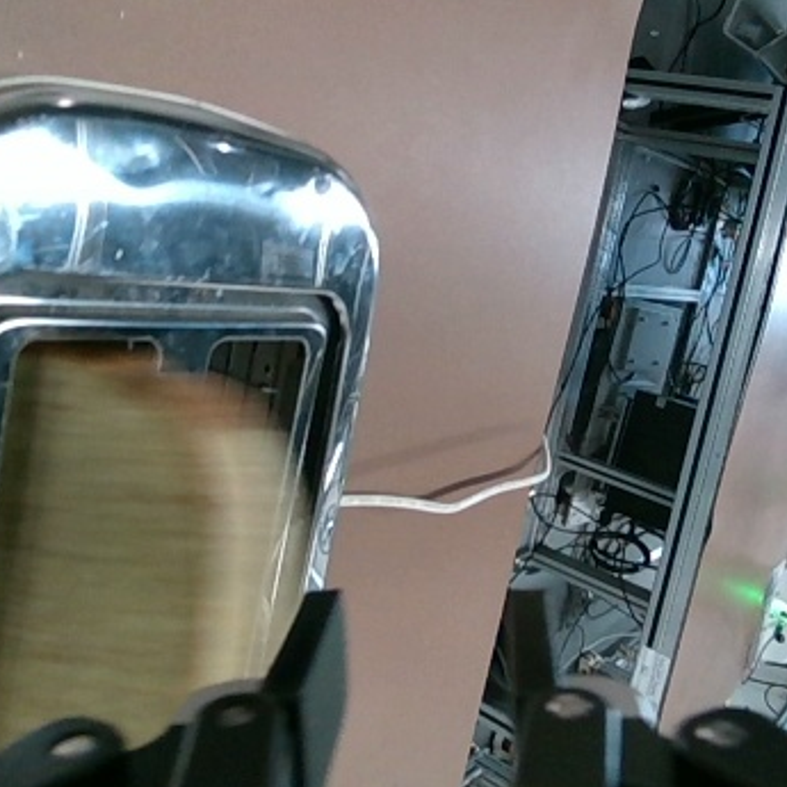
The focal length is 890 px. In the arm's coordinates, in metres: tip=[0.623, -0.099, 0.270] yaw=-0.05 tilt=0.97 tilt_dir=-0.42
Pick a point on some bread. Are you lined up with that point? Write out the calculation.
Bread: at (124, 550)
Spot straight below the gripper: (217, 524)
Gap right in the picture ~ -0.014 m
Gap up in the picture ~ -0.005 m
Picture right, in the arm's axes = (cos(yaw), sin(yaw)) = (cos(-0.05), sin(-0.05)) = (0.999, -0.050)
Picture up, in the arm's axes = (-sin(yaw), cos(yaw)) = (0.050, 0.999)
Move = gap right * picture right + gap up * picture up = -0.014 * (0.999, -0.050) + (-0.005) * (0.050, 0.999) = (-0.014, -0.004) m
Target = tip + move = (0.623, -0.099) + (-0.014, -0.004) = (0.609, -0.103) m
Distance to move = sqrt((-0.014)**2 + (-0.004)**2) = 0.015 m
Lined up (within 0.02 m)? 0.015 < 0.02, so yes
